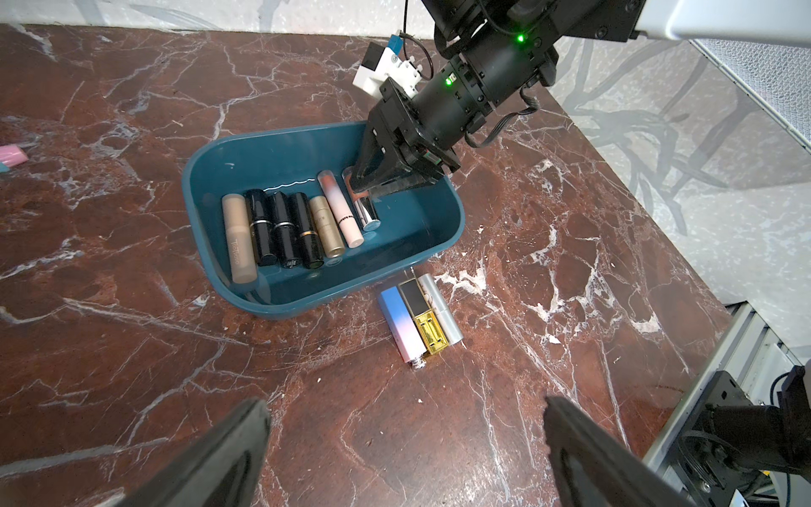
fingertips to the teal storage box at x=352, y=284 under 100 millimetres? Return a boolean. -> False
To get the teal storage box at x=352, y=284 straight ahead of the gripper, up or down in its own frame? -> The gripper should go down.
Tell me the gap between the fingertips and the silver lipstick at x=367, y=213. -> My estimate: 25.0 centimetres.
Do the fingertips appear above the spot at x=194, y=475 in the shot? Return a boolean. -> True.
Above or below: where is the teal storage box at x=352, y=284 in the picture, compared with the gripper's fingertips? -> The teal storage box at x=352, y=284 appears above the gripper's fingertips in the picture.
